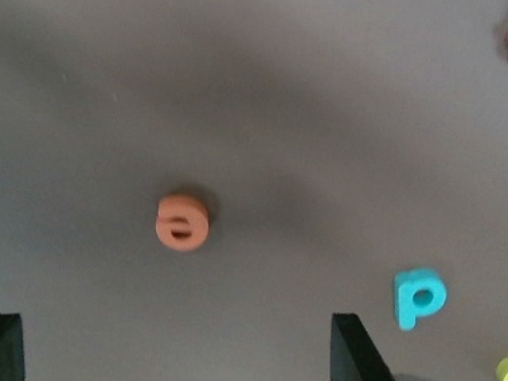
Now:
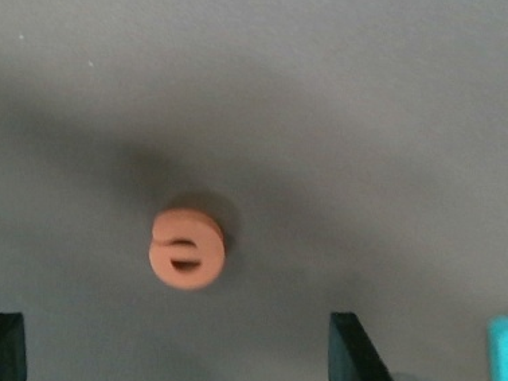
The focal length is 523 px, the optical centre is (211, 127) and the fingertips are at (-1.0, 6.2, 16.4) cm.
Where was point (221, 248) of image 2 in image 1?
[206, 224]
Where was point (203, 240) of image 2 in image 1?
[193, 219]
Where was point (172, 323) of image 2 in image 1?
[171, 272]
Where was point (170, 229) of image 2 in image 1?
[170, 210]
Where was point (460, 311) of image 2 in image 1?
[375, 267]
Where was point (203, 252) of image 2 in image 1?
[193, 227]
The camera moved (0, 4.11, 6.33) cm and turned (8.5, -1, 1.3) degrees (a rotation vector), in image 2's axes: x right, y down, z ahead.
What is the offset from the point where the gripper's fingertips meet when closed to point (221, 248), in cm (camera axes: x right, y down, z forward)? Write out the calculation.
Same point in image 1: (206, 224)
Lens distortion: small
Without the rotation = (206, 224) rotated by (-8.5, 1, -1.3) degrees = (218, 307)
Disparity in y = 307 − 248 = 59 px
Pixels from centre = 307 − 127 = 180 px
Depth = (focal length × move down − pixels from centre × move ahead) / disparity = (523 × 4.11 − 180 × 6.33) / 59 = (2149.53 − 1139.4) / 59 = 1010.13 / 59 = 17.1 cm
Right of the camera = (x − centre x) × depth / focal length = (221 − 211) × 17.1 / 523 = 0.3 cm
Down from the camera = (y − centre y) × depth / focal length = (248 − 127) × 17.1 / 523 = 4.0 cm
Offset = (right, down, depth) − fingertips = (0.3, 4.0, 17.1) − (-1.0, 6.2, 16.4) = (1.3, -2.2, 0.7) cm
Between the fingers? no
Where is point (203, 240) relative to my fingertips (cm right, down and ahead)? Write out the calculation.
Same point in image 1: (193, 219)
Lens distortion: small
Without the rotation = (193, 219) rotated by (-8.5, 1, -1.3) degrees = (205, 302)
Disparity in y = 302 − 240 = 62 px
Pixels from centre = 302 − 127 = 175 px
Depth = (focal length × move down − pixels from centre × move ahead) / disparity = (523 × 4.11 − 175 × 6.33) / 62 = (2149.53 − 1107.75) / 62 = 1041.78 / 62 = 16.8 cm
Right of the camera = (x − centre x) × depth / focal length = (203 − 211) × 16.8 / 523 = -0.3 cm
Down from the camera = (y − centre y) × depth / focal length = (240 − 127) × 16.8 / 523 = 3.6 cm
Offset = (right, down, depth) − fingertips = (-0.3, 3.6, 16.8) − (-1.0, 6.2, 16.4) = (0.7, -2.6, 0.4) cm
Between the fingers? no
